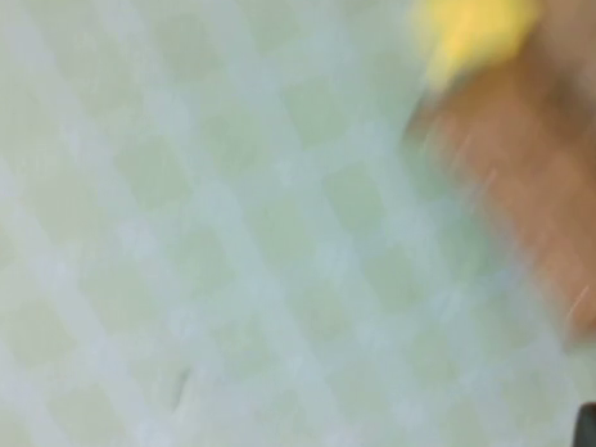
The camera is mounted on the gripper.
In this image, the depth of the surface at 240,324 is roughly 14.9 in.
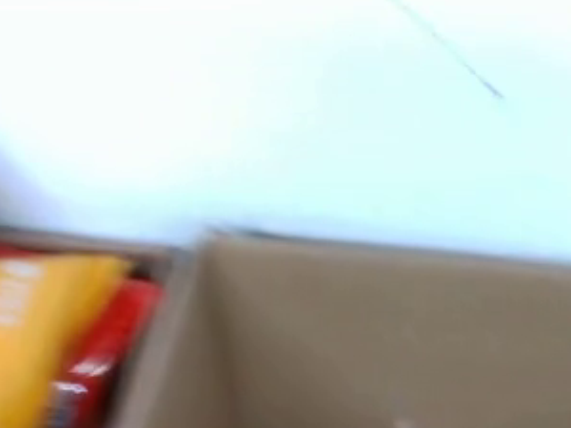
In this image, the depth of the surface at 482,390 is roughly 22.2 in.
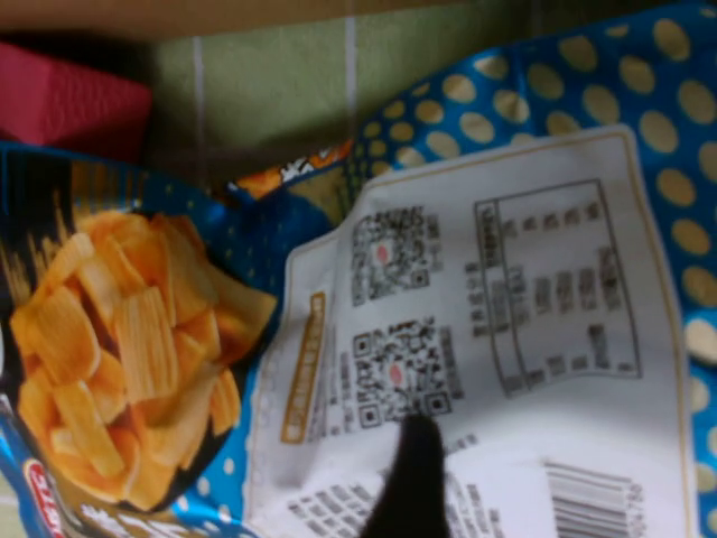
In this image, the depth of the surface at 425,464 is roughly 3.8 in.
